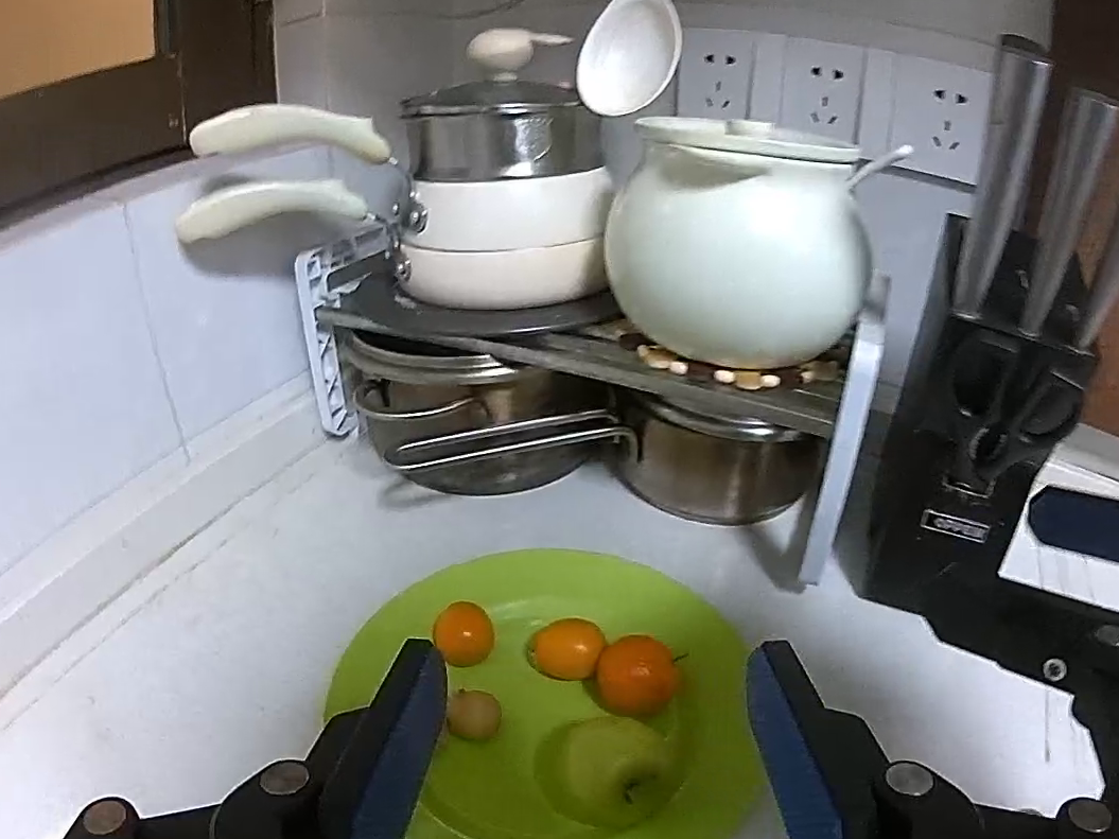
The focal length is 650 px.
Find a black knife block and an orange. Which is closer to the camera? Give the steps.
Black knife block: at (930, 525), depth ≈ 35.4 cm
Orange: at (635, 668), depth ≈ 30.6 cm
Depths: 30.6 < 35.4
Closer to the camera: orange
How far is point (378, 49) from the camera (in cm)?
41.4
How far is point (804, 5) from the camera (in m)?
0.37
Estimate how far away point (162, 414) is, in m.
0.39
